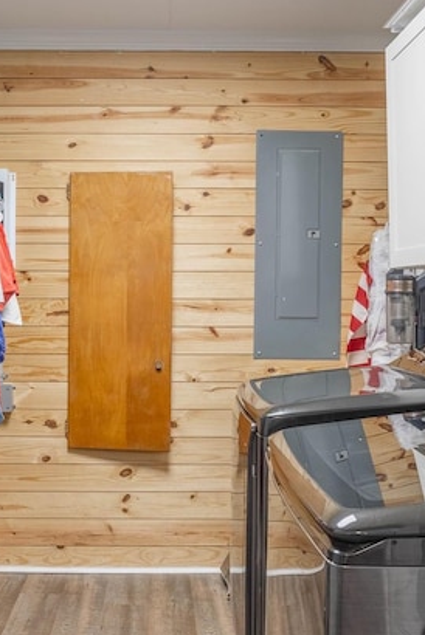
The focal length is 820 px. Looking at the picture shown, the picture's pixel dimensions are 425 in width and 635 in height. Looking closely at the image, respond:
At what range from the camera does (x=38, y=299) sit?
11.8 feet

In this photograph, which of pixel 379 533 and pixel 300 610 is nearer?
pixel 379 533

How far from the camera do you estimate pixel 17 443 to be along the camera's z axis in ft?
11.9

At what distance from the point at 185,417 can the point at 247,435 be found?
1.58m

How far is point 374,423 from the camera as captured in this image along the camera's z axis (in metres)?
1.71

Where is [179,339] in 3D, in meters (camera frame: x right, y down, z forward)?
(-0.15, 0.10, 3.64)

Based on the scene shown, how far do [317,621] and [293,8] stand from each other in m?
2.72

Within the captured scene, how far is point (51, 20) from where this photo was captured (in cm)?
340

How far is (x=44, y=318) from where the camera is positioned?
3615mm

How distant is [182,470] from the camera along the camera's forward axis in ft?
12.0

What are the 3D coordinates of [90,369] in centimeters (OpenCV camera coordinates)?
(-54, 23, 360)

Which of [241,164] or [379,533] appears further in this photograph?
[241,164]

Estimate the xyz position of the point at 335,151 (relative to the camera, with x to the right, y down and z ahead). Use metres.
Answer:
(0.54, -0.75, 3.68)

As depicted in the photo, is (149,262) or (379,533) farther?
(149,262)

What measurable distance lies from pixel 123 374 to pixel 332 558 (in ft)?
8.44

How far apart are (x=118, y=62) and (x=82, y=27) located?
22 cm

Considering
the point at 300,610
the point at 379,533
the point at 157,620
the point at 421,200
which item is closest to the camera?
the point at 379,533

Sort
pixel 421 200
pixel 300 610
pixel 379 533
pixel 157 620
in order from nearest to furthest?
pixel 379 533 < pixel 300 610 < pixel 421 200 < pixel 157 620

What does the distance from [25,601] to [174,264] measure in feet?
5.07

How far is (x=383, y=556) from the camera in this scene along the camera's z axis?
3.53 ft

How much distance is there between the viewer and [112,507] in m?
3.65

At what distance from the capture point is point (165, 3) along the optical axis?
10.5 ft

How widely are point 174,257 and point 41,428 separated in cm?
97
